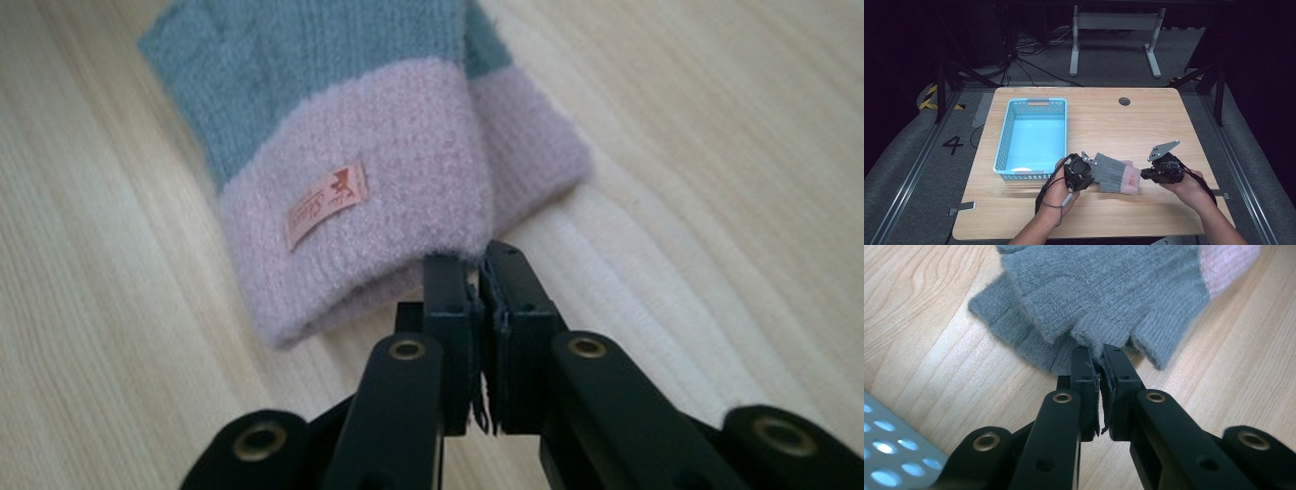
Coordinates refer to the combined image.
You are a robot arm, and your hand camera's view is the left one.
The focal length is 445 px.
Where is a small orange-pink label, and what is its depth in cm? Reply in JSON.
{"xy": [327, 205], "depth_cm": 12.7}
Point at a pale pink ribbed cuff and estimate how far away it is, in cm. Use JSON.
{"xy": [388, 192], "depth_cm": 10.9}
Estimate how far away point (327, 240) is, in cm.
12.1
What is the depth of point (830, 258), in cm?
15.8
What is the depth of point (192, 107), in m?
0.159
